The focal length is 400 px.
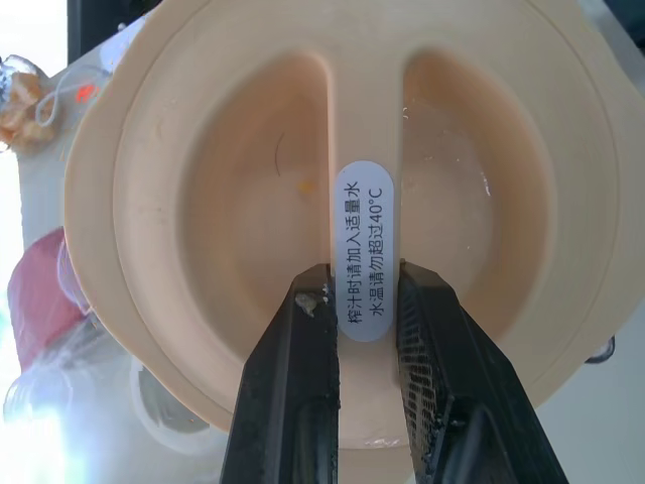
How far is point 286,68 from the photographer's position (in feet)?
0.297

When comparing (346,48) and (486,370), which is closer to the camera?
(486,370)

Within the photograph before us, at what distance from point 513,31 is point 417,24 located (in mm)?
24

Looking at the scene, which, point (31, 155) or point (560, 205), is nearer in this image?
point (560, 205)

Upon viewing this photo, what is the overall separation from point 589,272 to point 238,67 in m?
0.098

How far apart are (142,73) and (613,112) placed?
0.363 ft

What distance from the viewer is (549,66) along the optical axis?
9.3cm

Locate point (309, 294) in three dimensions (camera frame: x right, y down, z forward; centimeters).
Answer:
(-0.2, 1.0, 7.3)

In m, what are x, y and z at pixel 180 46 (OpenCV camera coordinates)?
(-0.032, -0.044, 0.089)

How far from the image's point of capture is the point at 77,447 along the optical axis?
45.4 centimetres

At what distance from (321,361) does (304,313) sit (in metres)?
0.010

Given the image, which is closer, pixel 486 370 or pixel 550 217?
pixel 486 370

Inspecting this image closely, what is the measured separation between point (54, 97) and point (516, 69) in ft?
2.163

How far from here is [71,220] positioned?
94 mm

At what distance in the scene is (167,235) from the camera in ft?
0.313

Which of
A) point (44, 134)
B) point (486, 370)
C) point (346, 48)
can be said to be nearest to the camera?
point (486, 370)

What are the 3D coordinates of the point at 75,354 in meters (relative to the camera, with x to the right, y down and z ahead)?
(-0.270, 0.123, 0.431)

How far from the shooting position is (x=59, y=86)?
0.580 meters

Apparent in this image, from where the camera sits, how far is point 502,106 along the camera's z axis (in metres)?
0.095

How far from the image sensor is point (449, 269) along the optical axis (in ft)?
0.375

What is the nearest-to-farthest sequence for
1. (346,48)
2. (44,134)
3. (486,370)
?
(486,370), (346,48), (44,134)

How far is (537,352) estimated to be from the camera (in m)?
0.104

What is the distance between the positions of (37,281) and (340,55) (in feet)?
1.586
